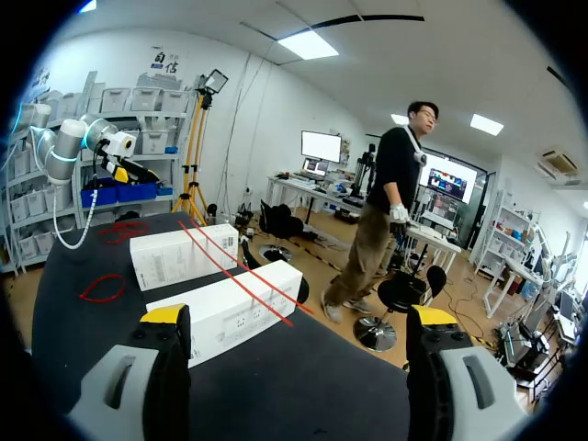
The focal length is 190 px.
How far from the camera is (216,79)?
4.362 ft

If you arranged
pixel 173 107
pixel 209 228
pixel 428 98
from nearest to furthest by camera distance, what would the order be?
pixel 209 228
pixel 173 107
pixel 428 98

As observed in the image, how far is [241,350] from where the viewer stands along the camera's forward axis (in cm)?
27.9

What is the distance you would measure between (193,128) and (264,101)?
1.57 meters

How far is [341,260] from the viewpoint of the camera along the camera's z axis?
231.5cm

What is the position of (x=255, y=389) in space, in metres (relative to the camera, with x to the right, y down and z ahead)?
(-0.067, 0.253, 0.214)

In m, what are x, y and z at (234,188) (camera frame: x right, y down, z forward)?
(-0.991, -0.560, 2.845)

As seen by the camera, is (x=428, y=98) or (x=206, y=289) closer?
(x=206, y=289)

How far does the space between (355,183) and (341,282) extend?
3.05m

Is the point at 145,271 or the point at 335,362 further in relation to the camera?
the point at 145,271

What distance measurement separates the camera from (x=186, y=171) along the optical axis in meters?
1.63

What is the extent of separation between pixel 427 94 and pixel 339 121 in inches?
97.85

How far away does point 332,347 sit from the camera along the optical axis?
12.60 inches

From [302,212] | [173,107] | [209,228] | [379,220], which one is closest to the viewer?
[209,228]

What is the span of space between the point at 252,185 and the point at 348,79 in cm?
249.1

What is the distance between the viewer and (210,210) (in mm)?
2052

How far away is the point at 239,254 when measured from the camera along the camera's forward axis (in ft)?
6.38

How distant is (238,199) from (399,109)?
3.61 m

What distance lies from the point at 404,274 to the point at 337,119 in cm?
375.0

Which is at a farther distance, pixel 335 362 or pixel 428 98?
pixel 428 98

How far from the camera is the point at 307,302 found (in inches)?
60.48

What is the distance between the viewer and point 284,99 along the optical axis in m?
2.85

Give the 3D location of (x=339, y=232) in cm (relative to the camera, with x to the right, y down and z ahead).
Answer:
(67.1, 12.9, 316.8)
